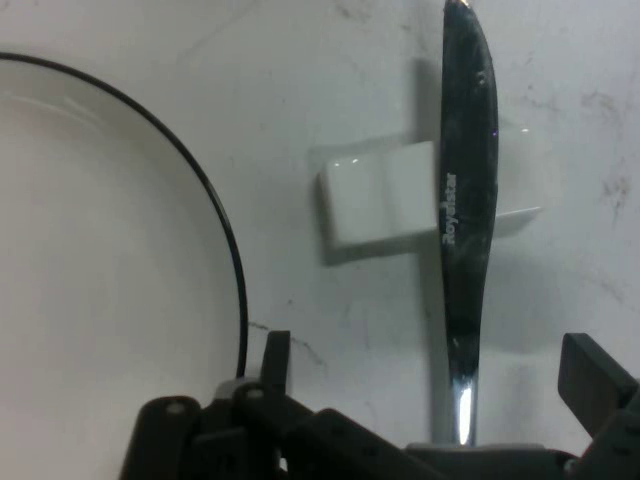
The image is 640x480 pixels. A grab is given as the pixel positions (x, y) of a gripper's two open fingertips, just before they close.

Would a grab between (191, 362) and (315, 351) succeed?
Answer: Yes

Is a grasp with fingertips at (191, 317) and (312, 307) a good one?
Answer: Yes

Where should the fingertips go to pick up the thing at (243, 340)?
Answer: [[213, 317], [290, 309]]

